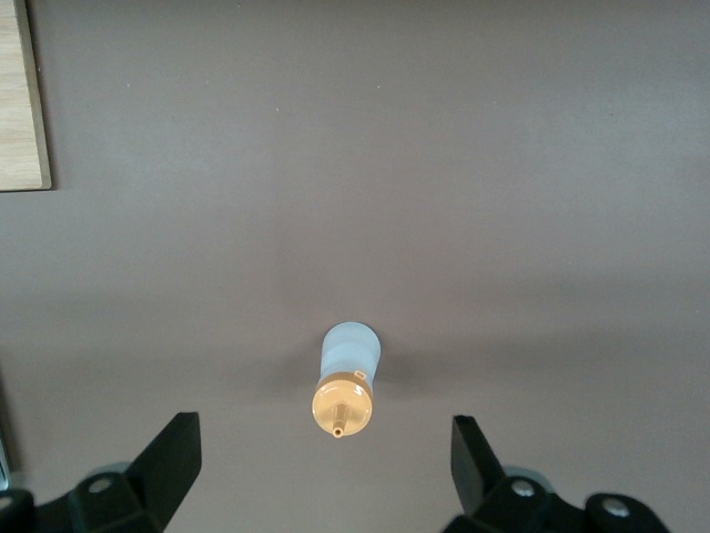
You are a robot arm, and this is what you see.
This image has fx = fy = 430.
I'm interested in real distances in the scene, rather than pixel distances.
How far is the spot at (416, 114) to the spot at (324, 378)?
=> About 30.4 centimeters
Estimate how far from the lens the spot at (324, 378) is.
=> About 39.8 centimeters
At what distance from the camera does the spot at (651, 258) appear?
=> About 49.9 centimeters
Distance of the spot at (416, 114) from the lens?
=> About 48.4 centimeters
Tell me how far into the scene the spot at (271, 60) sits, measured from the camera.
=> About 48.1 centimeters
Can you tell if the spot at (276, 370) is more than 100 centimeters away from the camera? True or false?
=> False
